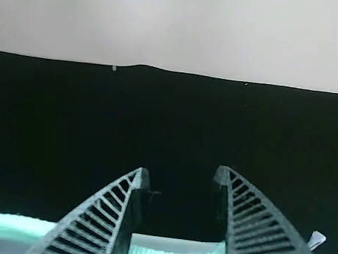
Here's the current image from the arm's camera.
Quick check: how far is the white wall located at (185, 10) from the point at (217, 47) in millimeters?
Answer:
Approximately 59 mm.
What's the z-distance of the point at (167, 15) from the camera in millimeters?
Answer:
Approximately 383 mm.
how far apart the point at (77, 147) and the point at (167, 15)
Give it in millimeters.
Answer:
Approximately 184 mm.
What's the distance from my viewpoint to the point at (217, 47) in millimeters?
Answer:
Approximately 396 mm.
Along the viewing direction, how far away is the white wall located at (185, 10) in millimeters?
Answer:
Approximately 364 mm.
